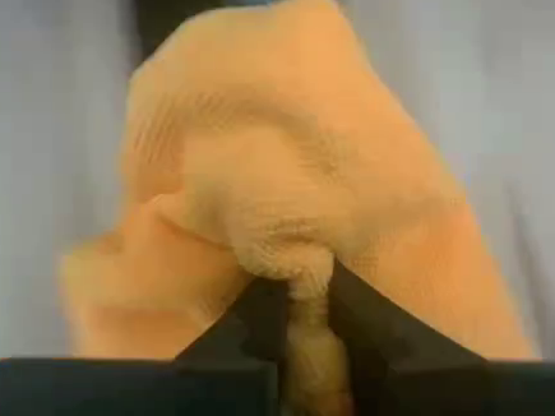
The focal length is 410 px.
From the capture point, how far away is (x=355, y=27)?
0.175m

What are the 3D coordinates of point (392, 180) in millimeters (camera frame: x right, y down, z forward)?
(27, -6, 98)

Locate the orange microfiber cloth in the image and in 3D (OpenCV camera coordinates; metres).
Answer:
[294,172], at (0.003, -0.008, 0.091)

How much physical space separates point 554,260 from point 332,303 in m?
0.128

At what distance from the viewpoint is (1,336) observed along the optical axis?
0.140m

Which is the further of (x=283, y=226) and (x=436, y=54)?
(x=436, y=54)

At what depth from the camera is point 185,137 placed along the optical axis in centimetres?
9.7

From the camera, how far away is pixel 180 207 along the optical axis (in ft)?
0.317

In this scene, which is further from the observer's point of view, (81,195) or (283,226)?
(81,195)

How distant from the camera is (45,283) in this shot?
14.5cm

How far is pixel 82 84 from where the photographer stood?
0.518 ft

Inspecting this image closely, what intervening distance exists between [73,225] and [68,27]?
0.081m

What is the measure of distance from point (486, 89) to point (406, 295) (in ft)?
0.381

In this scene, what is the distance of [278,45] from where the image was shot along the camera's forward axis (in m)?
0.096

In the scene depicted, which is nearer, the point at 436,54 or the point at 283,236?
the point at 283,236

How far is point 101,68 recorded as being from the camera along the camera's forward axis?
16.0 cm

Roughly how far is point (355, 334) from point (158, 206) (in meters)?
0.056

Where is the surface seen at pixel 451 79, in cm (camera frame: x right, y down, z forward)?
(7.2, -5.4, 17.5)
